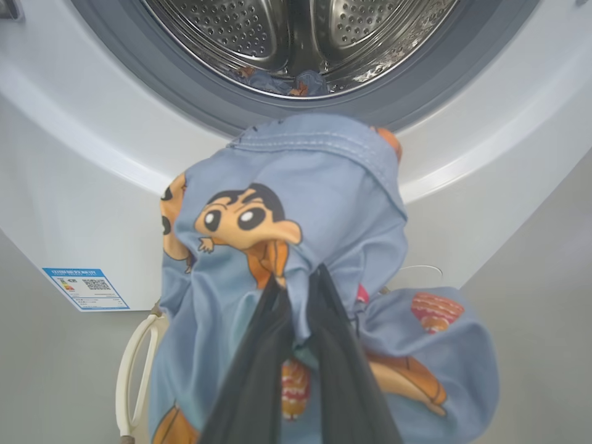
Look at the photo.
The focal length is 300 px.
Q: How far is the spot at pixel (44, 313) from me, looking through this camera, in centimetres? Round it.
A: I'd say 45 centimetres.
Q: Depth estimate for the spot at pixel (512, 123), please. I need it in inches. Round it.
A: Close to 10 inches.
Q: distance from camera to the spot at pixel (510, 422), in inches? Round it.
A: I'd say 15 inches.
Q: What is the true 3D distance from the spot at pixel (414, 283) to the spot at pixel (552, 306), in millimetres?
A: Somewhere around 277 millimetres.
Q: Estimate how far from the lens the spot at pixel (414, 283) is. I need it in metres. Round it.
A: Maybe 0.44 metres.
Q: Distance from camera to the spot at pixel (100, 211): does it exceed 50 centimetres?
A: no
